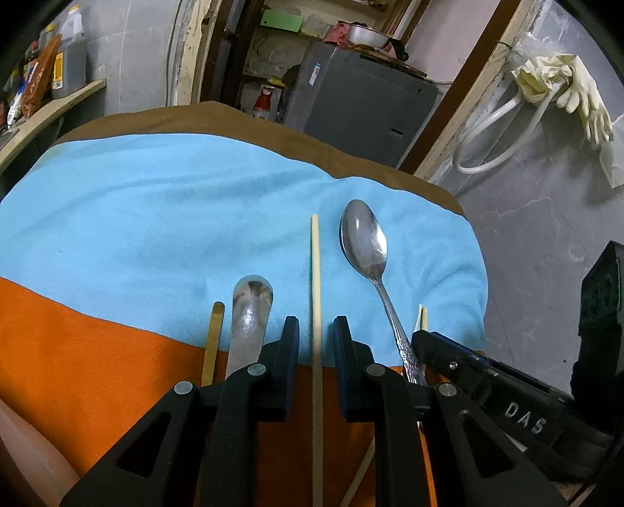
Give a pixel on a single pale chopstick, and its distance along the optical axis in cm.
(315, 281), 14 cm
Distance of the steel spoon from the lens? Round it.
Approx. 16 cm.
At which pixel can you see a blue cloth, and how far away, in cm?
(156, 215), 12 cm
